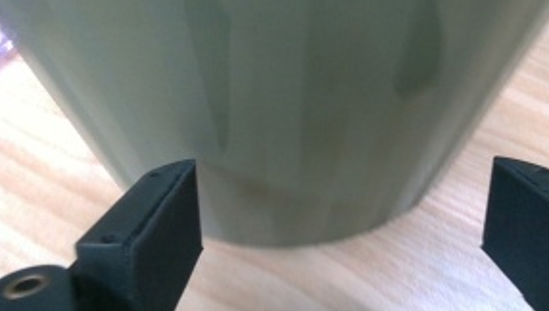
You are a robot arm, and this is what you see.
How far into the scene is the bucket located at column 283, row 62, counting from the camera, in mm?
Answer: 79mm
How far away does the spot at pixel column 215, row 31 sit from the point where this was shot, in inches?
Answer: 2.9in
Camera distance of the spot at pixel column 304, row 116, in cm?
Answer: 9.0cm
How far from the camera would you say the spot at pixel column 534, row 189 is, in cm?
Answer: 7.8cm
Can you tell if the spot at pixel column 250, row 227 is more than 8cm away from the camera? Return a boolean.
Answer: True
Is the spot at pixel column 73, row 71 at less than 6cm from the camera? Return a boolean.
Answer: False
